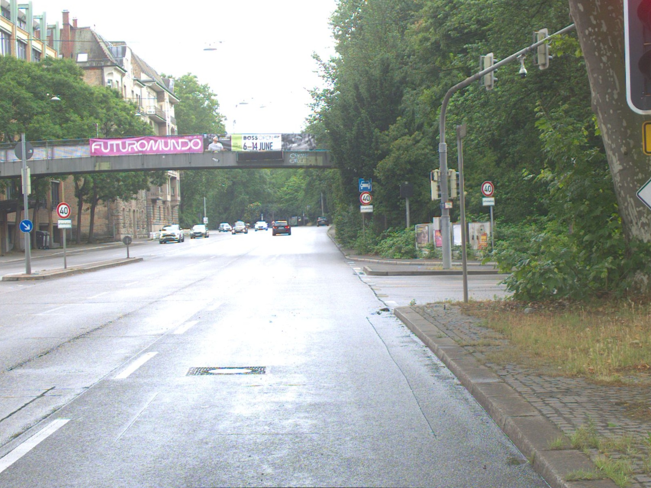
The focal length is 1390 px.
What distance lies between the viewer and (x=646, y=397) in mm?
11165

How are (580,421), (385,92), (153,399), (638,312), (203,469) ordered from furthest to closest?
(385,92), (638,312), (153,399), (580,421), (203,469)

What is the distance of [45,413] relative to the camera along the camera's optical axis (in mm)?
11403

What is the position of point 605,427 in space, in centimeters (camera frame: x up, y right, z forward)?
(-114, 175, 877)

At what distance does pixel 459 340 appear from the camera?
54.9 ft

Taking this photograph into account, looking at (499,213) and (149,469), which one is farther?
(499,213)

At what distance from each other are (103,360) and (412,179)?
154 feet

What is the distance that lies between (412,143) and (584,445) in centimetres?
5231

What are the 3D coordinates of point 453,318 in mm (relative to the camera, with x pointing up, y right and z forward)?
(-1076, 1866, 20317)

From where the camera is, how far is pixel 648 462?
321 inches

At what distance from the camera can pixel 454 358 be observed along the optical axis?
15.0m

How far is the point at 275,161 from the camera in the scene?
74.7 metres

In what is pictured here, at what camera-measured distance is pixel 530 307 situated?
2164cm

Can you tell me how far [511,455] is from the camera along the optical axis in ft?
30.3

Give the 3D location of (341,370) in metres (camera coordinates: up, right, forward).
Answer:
(-1.31, 0.16, 14.55)

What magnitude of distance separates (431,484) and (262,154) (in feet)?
218

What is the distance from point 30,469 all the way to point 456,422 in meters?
3.49

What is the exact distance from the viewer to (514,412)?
10.5 meters

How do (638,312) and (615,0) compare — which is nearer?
(638,312)

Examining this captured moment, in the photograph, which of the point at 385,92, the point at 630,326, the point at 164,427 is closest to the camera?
the point at 164,427

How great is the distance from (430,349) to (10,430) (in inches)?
294

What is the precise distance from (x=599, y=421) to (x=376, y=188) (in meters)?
54.0
